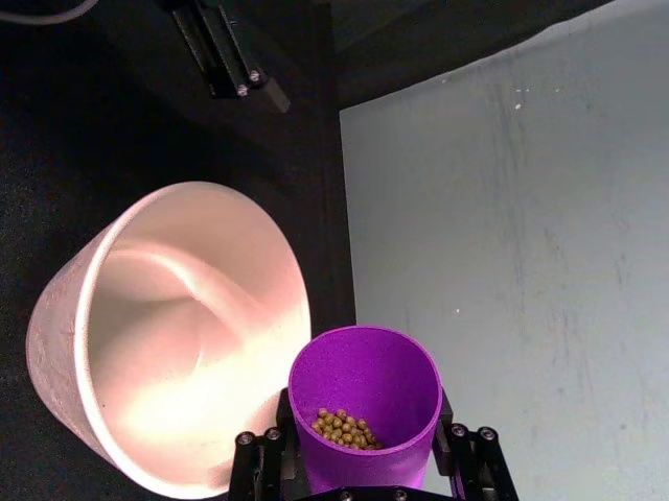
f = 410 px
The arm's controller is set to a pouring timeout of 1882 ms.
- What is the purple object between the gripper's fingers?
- It is a purple plastic cup.
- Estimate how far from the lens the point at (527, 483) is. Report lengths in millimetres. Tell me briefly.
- The point at (527, 483) sits about 613 mm away.
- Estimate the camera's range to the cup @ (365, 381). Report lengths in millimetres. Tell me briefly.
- Estimated at 163 mm.
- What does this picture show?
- A gripper holds a purple cup with small round brownish-yellow pieces in it, beside a large pale container on a dark surface next to a grey panel.
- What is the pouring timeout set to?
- 1882 ms
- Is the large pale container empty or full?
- Empty
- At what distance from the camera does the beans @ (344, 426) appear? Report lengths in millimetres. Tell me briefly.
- 164 mm, roughly.
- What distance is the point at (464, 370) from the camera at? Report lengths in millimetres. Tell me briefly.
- I'd estimate 672 mm.
